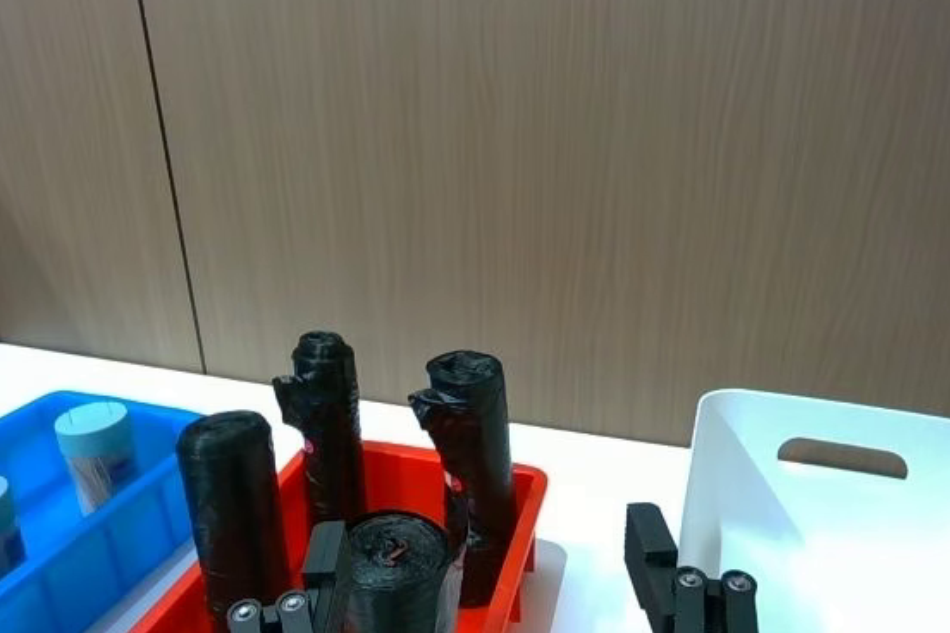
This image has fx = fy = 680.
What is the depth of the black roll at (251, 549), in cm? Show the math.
Real span ≈ 4.1 cm
Opposite edges: (199, 557), (284, 545)
Span in pixels = sqrt((284 - 199)^2 + (557 - 545)^2) = 86 px
Depth = focal length * real span / span in pixels = 680 * 4.1 / 86 = 32.4 cm
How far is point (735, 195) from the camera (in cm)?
52.8
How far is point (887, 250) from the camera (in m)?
0.51
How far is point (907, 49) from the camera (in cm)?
46.0
